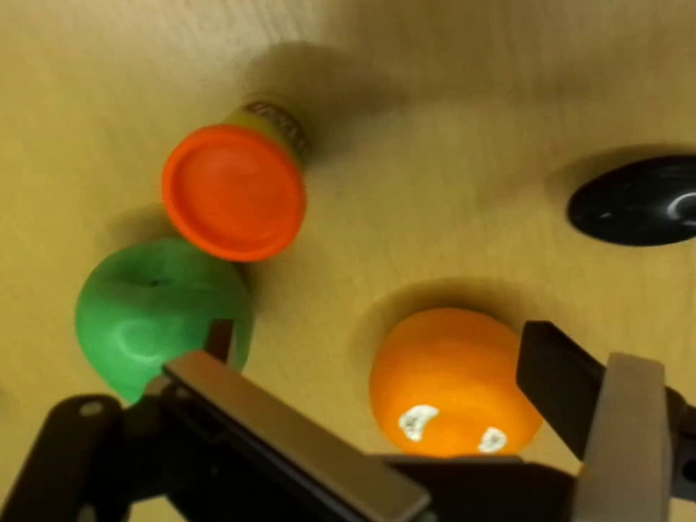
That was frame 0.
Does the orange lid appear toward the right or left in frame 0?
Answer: left
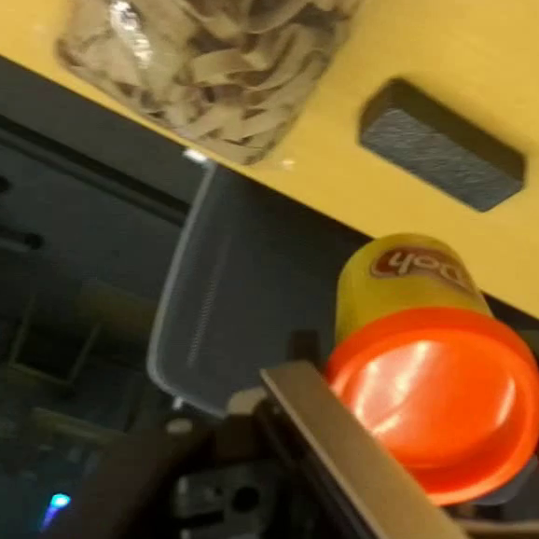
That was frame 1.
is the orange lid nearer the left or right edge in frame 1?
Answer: right
